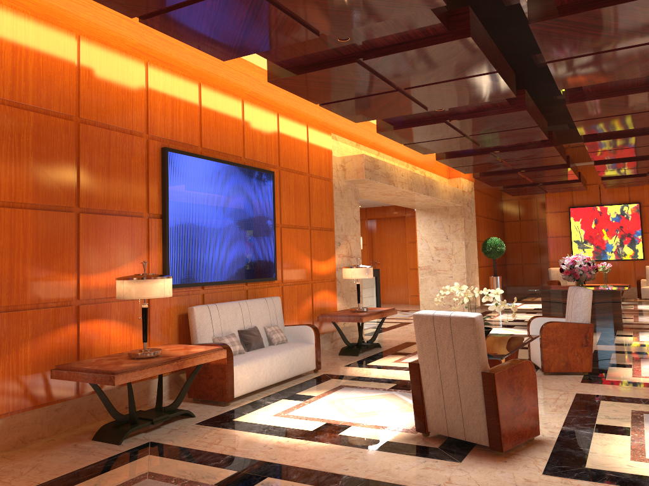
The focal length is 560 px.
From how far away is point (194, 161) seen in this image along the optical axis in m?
6.14

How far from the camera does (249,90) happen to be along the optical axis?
727 cm

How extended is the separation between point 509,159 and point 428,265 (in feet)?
15.6

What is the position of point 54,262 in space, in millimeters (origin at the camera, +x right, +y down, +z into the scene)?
(-2232, 346, 4648)

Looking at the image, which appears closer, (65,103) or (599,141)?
(65,103)

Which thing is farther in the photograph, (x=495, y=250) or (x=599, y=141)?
(x=495, y=250)

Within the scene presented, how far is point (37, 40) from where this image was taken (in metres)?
4.64

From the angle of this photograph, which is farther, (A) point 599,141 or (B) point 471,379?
(A) point 599,141

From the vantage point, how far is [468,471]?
355cm

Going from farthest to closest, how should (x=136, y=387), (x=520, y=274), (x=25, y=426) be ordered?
1. (x=520, y=274)
2. (x=136, y=387)
3. (x=25, y=426)

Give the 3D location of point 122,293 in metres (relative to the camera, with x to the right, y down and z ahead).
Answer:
(-1.63, 0.59, 4.53)

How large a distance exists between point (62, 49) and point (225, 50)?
54.7 inches

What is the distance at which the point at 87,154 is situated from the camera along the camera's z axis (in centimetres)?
500

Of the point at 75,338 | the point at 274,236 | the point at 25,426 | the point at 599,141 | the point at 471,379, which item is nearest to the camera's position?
the point at 471,379

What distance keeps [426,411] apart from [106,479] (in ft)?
7.39

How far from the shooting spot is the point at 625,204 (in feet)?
56.1

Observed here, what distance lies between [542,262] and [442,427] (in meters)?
17.6

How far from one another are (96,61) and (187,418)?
11.0 ft

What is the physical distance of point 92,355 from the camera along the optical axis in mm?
4907

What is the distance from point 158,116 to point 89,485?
357cm

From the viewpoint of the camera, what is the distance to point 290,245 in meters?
7.85

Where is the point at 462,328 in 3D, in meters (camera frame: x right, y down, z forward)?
(0.96, 0.75, 3.88)

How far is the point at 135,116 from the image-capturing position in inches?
217
